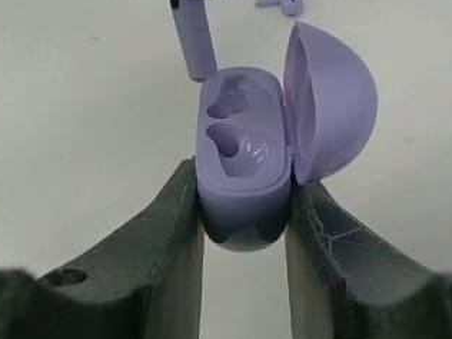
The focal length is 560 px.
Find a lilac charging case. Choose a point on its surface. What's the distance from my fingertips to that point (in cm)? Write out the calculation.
Where the fingertips would meet: at (247, 171), depth ≈ 14.9 cm
Lilac charging case: at (265, 133), depth ≈ 11.9 cm
Ahead = object depth - fingertip depth = 11.9 - 14.9 = -3.0 cm
Right of the fingertips ≈ 0.4 cm
Down from the fingertips ≈ -1.1 cm
Distance = √(ahead² + right² + down²) = √((-3.0)² + 0.4² + (-1.1)²) = 3.2 cm
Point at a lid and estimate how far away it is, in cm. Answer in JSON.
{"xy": [329, 85], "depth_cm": 11.3}
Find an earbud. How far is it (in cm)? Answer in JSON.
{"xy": [291, 5], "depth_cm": 37.6}
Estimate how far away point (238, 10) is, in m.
0.380
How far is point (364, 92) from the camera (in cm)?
11.5
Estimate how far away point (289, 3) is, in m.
0.376
